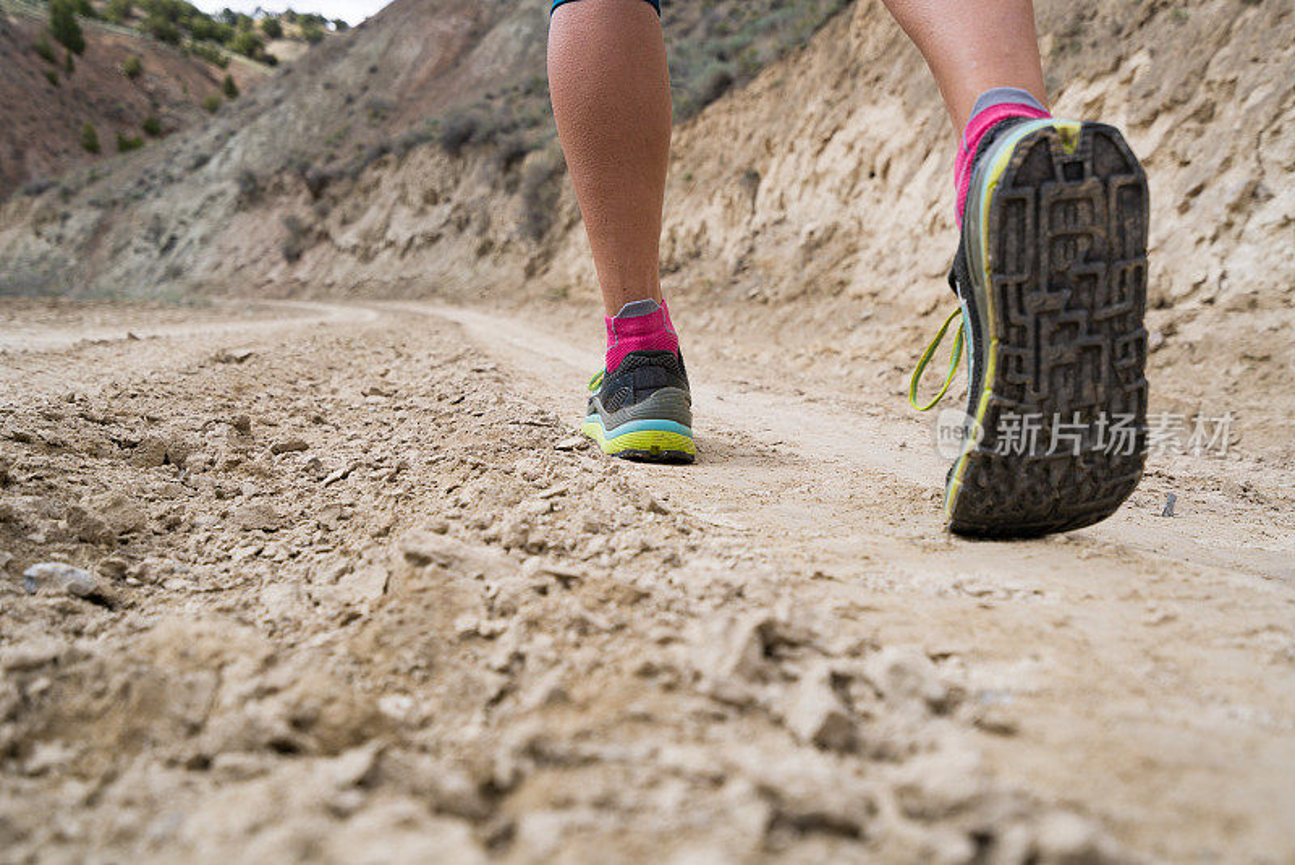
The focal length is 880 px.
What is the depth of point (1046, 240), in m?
0.474
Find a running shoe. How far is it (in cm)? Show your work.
Location: (1048, 332)
Opposite edges: (1035, 533), (1061, 122)
Span in the image = sqrt((1061 - 1035)^2 + (533 - 122)^2) = 412 px
True span ≈ 22.4 cm
Depth = focal length * true span / span in the image = 880 * 22.4 / 412 = 47.8 cm
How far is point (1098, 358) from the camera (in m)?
0.482
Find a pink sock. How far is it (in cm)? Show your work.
Location: (976, 136)
Opposite edges: (959, 224), (1014, 102)
Span in the image = sqrt((1014 - 959)^2 + (224 - 102)^2) = 134 px
True span ≈ 7.8 cm
Depth = focal length * true span / span in the image = 880 * 7.8 / 134 = 51.2 cm
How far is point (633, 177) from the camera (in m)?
0.732
